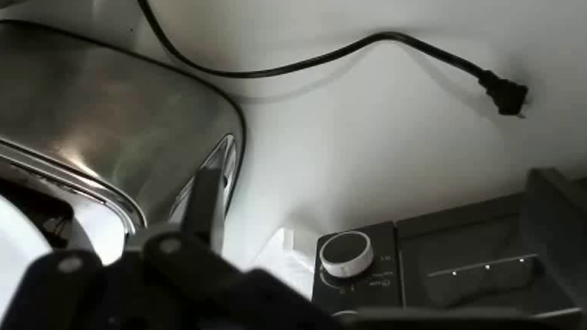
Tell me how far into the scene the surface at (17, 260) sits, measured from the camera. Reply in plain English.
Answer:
In this image, the depth of the surface at (17, 260) is roughly 34.8 cm.
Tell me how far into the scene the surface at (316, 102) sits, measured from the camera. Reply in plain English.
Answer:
In this image, the depth of the surface at (316, 102) is roughly 45.6 cm.
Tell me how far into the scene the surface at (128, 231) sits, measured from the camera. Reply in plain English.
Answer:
In this image, the depth of the surface at (128, 231) is roughly 34.5 cm.
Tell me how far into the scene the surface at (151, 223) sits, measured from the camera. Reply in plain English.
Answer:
In this image, the depth of the surface at (151, 223) is roughly 34.7 cm.
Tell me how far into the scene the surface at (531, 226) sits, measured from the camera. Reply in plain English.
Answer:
In this image, the depth of the surface at (531, 226) is roughly 16.1 cm.
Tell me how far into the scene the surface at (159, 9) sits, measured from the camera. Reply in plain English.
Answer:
In this image, the depth of the surface at (159, 9) is roughly 45.2 cm.
